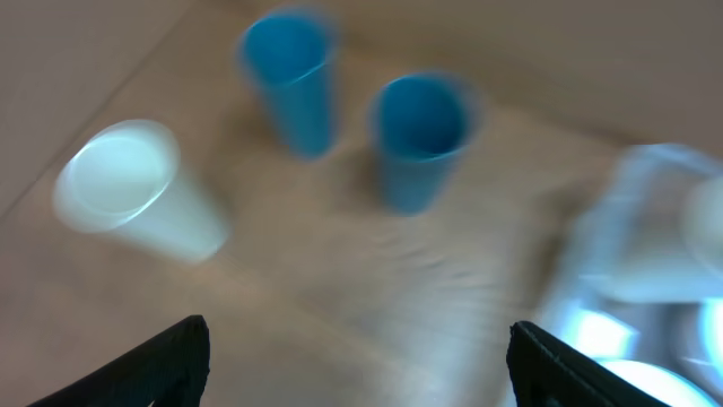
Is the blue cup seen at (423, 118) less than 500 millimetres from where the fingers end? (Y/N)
Y
